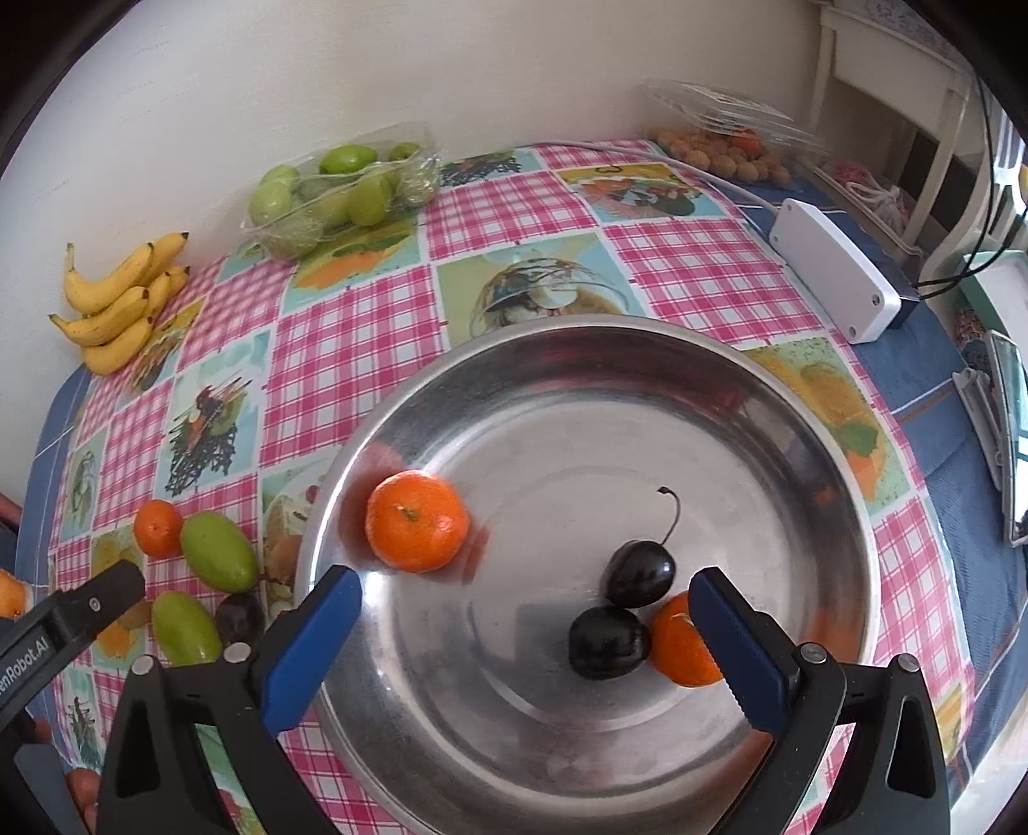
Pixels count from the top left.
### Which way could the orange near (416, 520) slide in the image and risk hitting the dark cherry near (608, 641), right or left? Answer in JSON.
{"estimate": "right"}

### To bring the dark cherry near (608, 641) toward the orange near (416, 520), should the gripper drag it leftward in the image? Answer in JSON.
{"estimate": "yes"}

